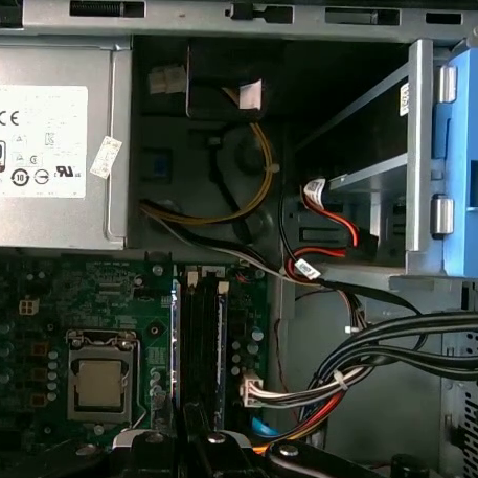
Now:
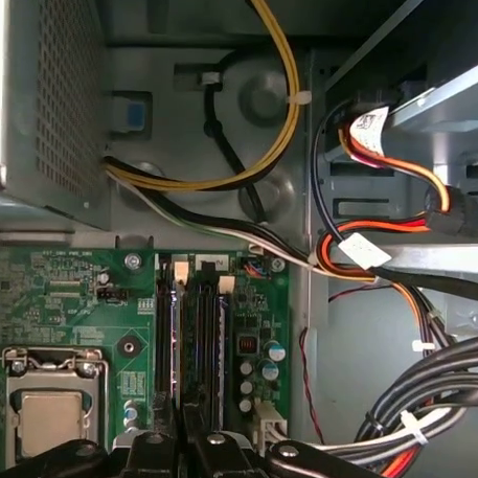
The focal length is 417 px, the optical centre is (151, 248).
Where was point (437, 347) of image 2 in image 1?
[359, 330]
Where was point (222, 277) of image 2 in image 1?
[220, 282]
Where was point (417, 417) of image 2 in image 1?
[343, 374]
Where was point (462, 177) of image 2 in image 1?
[390, 213]
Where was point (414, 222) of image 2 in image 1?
[339, 250]
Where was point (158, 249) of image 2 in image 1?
[175, 261]
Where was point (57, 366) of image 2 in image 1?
[104, 343]
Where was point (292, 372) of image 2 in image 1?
[268, 349]
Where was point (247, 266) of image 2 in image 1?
[238, 274]
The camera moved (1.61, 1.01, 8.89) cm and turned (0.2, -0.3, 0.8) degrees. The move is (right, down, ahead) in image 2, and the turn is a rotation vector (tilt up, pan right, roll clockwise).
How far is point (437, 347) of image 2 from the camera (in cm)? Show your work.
Same point in image 1: (359, 330)
Lens distortion: too large to triangulate
Estimated depth: about 16.4 cm
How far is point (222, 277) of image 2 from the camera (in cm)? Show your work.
Same point in image 1: (220, 282)
Lens distortion: small
With the camera's turn undone = (220, 282) rotated by (-0.2, 0.3, -0.8) degrees = (223, 283)
Shift in y = 283 - 277 = 6 px, too small to triangulate
Estimated depth: about 19.2 cm
